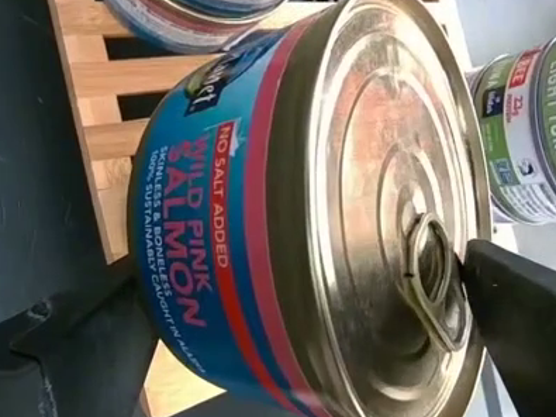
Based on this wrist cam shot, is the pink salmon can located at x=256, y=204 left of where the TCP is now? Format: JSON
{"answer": true}
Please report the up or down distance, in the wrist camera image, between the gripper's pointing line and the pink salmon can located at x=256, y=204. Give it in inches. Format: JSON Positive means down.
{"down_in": -1.1}
